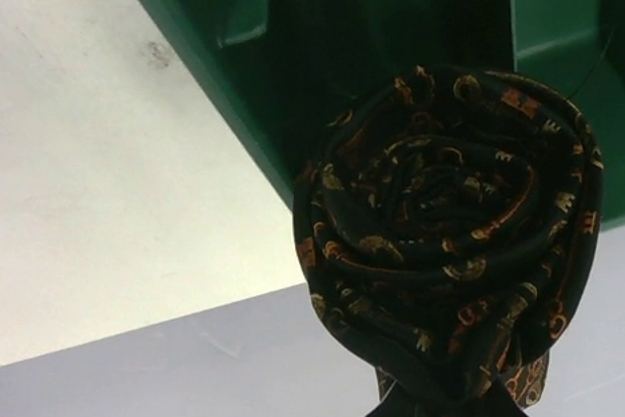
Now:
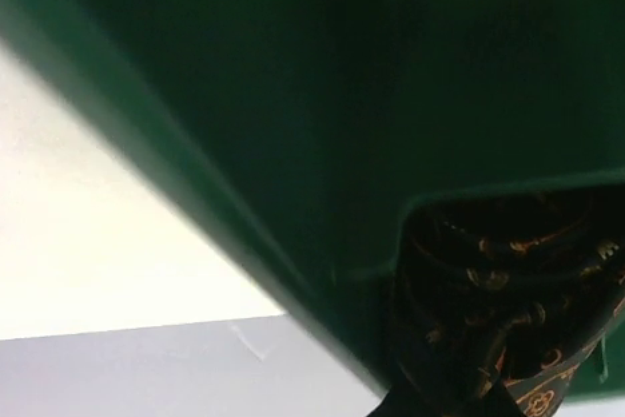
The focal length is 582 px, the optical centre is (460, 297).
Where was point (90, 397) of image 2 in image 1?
out of view
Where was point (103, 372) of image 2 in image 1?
[83, 395]
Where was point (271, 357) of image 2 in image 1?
[242, 351]
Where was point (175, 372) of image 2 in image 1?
[153, 382]
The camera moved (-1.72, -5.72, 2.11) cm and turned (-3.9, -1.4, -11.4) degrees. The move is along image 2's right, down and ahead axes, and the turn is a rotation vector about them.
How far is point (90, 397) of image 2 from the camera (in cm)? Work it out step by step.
Same point in image 1: out of view, so can't triangulate
Depth by eye ≈ 35.6 cm
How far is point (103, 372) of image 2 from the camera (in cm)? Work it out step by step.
Same point in image 1: (83, 395)
Lens distortion: small
With the camera's turn undone = (83, 395) rotated by (3.9, 1.4, 11.4) degrees = (97, 281)
Parallax in y = 281 − 372 = -91 px
Pixels from centre = 281 − 297 = -16 px
Depth = (focal length × move down − pixels from centre × move ahead) / parallax = (582 × (-5.72) − (-16) × 2.11) / (-91) = (-3329.04 − (-33.76)) / (-91) = -3295.28 / (-91) = 36.2 cm
